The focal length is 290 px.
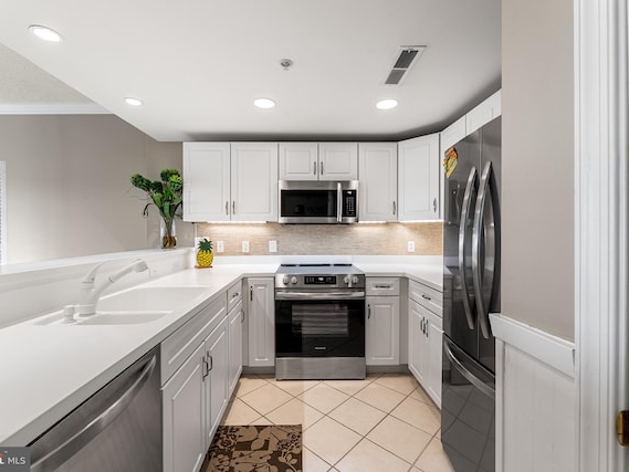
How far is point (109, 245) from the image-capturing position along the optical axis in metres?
3.21

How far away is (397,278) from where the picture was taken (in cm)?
261

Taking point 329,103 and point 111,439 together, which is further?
point 329,103

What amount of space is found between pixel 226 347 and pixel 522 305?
1.78 meters

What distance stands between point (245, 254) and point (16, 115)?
298 cm

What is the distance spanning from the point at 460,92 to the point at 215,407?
104 inches

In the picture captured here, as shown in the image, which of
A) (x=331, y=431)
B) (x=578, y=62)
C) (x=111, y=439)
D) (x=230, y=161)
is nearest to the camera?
(x=578, y=62)

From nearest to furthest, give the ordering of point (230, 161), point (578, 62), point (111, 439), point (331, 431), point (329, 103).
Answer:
point (578, 62)
point (111, 439)
point (331, 431)
point (329, 103)
point (230, 161)

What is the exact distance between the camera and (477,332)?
1.31 metres

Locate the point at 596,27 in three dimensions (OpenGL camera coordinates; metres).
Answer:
(0.54, 0.40, -0.57)

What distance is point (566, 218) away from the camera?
26.4 inches

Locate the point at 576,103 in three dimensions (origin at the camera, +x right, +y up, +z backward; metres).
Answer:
(0.54, 0.27, -0.62)

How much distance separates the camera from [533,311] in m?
0.78

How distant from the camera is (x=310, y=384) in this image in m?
2.46

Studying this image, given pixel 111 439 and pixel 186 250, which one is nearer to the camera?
pixel 111 439

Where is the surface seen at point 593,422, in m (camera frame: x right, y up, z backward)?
(0.54, -0.36, -0.58)

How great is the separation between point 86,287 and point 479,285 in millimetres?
1683

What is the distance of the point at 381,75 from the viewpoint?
186 centimetres

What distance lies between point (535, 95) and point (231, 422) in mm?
2303

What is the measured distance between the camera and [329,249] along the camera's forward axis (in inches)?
127

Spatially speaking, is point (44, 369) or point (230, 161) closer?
point (44, 369)

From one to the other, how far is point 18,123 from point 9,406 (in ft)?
13.3

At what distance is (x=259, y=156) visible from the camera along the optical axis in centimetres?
290
